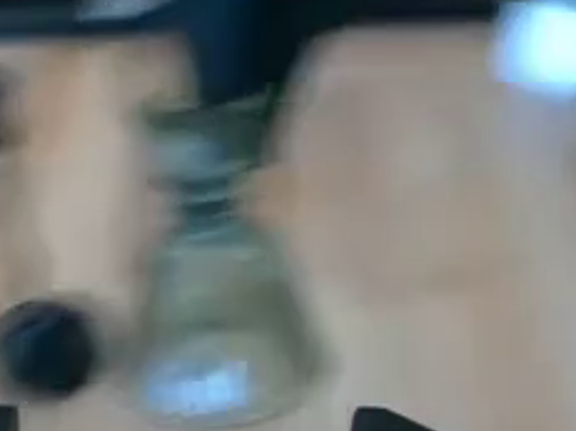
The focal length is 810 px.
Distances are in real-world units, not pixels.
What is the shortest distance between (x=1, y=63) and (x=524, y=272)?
426 mm

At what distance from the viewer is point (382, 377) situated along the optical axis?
1.414 ft

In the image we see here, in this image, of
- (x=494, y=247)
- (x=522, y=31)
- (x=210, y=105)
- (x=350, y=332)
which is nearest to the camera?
(x=210, y=105)

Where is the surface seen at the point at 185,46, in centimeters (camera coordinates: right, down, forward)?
(-3.0, -4.8, 23.4)

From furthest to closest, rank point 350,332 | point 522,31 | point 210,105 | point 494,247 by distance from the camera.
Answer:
point 522,31 → point 494,247 → point 350,332 → point 210,105

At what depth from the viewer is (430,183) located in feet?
1.810

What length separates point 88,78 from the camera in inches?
24.89

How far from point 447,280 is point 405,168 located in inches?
4.02

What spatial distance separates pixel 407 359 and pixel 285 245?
106mm

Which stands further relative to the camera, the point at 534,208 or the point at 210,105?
the point at 534,208

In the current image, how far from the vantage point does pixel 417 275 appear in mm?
489

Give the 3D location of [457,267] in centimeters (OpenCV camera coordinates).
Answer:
(9.4, 3.1, 49.5)

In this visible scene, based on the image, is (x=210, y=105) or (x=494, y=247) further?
(x=494, y=247)

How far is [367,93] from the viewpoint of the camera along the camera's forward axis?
625 mm

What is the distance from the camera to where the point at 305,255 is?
497 millimetres

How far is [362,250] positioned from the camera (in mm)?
501

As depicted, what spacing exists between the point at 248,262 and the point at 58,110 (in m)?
0.393

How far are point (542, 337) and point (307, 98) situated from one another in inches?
9.84

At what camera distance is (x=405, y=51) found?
66.7cm

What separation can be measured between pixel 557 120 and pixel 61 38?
384 mm

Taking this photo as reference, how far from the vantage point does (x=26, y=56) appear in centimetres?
65.3

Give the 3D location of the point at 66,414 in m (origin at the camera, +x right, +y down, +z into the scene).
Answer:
(-0.113, 0.102, 0.398)
